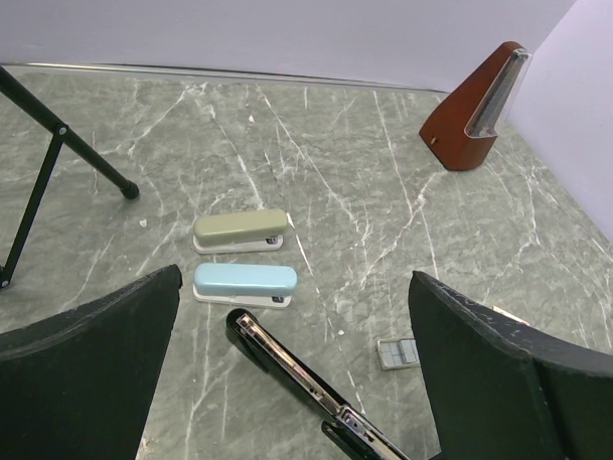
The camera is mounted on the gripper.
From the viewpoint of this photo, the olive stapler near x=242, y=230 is 436 mm away.
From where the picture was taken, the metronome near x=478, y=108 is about 626 mm away.
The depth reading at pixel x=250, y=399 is 375 mm.
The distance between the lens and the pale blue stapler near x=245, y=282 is 398 mm.
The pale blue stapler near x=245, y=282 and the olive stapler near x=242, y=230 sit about 66 mm from each other.
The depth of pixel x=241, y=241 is 454 mm.
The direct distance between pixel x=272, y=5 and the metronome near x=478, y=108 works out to 365 mm.
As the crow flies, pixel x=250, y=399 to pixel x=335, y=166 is 363 mm.
